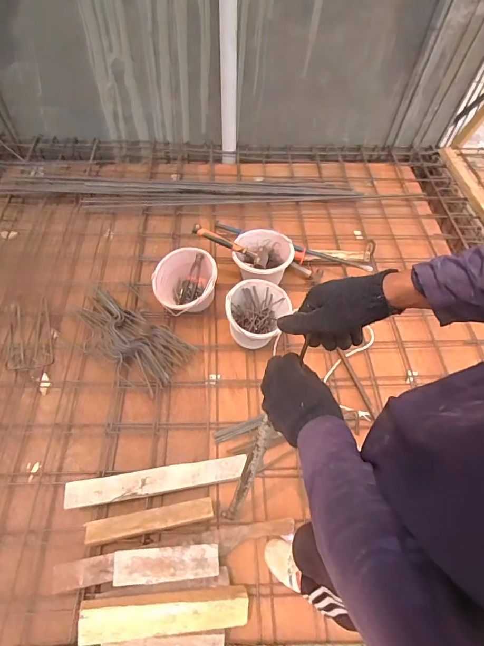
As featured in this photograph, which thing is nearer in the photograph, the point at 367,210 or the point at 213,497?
the point at 213,497

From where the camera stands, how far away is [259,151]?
227.2cm

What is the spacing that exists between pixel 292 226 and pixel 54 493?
1.538 metres

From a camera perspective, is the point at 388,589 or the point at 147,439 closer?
the point at 388,589

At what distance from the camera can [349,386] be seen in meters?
1.383

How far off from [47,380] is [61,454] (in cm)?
28.1

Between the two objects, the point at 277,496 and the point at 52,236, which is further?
the point at 52,236

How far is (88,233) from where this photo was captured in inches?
73.10

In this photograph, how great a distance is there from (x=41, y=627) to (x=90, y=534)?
252mm

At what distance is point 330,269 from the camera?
5.648 feet

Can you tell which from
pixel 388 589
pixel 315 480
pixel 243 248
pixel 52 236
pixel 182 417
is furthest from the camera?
pixel 52 236

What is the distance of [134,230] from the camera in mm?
1829

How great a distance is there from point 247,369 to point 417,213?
4.351ft

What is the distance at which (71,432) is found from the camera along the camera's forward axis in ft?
4.141

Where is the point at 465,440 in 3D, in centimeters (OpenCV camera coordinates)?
(16.6, 8.7, 28.1)

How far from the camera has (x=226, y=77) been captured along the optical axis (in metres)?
2.156

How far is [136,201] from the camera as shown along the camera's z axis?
192.3 centimetres

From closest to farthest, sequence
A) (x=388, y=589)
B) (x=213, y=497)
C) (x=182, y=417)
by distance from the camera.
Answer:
(x=388, y=589)
(x=213, y=497)
(x=182, y=417)

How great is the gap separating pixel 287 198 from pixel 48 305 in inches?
49.33

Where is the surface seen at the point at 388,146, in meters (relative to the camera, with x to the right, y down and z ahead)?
(0.908, -1.092, 2.342)

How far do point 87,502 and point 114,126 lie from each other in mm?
2106

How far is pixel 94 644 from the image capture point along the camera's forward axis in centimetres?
87.0

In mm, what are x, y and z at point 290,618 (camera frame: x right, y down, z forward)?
(129, 788, 1008)
